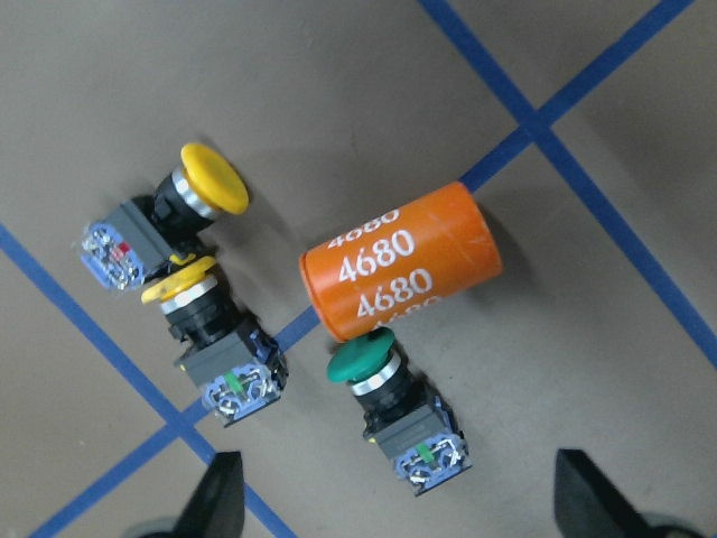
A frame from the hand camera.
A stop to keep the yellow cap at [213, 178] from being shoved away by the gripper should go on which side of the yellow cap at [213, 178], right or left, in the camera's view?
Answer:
Left.
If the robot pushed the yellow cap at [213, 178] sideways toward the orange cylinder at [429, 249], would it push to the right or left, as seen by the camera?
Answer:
Right.
